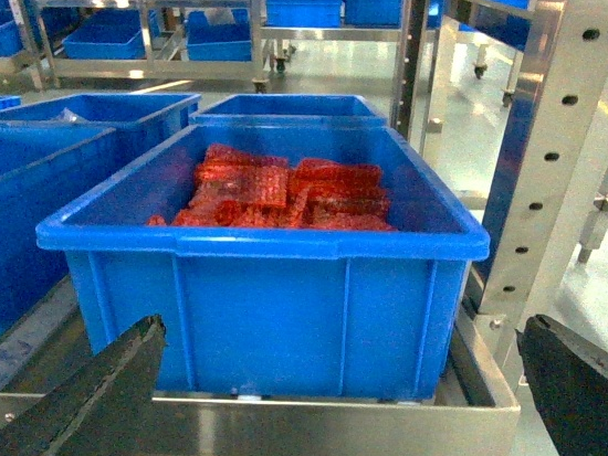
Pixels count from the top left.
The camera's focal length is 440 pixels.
Prompt: The spot at (346, 314): more than 7.4 inches from the lens or not?
Response: Yep.

Prompt: What's the distance between the spot at (31, 357) and the spot at (346, 314) in inches?
Response: About 12.7 inches.

Prompt: How far does the spot at (530, 345) lie from the point of view of this shot in inches?
Response: About 3.9 inches.

